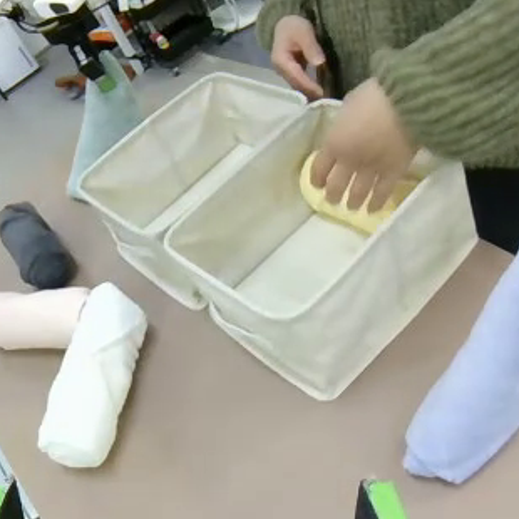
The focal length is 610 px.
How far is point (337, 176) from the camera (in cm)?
55.2
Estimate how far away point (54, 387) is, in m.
0.699
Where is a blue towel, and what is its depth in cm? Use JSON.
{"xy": [494, 380], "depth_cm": 46.0}
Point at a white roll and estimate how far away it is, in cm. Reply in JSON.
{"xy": [77, 434], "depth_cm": 65.0}
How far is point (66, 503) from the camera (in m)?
0.690
